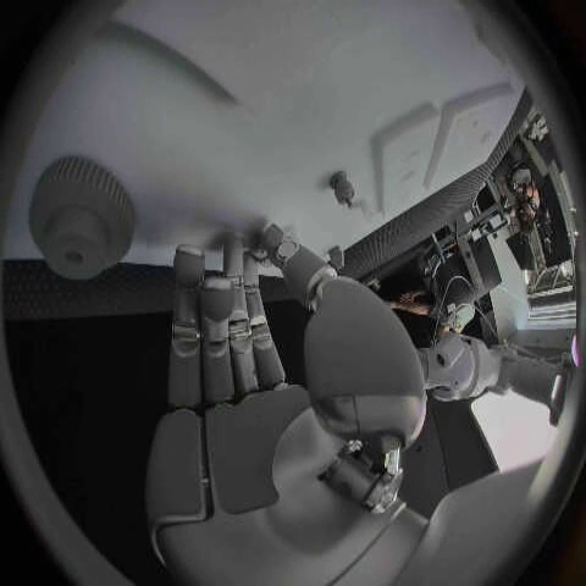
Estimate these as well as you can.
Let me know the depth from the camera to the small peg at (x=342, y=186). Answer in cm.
10.1 cm
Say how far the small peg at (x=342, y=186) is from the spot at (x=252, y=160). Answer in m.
0.063 m
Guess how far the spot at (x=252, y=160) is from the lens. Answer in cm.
7.4 cm
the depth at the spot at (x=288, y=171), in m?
0.089 m
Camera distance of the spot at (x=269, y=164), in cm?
8.0 cm
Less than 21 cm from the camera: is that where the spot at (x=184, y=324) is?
yes
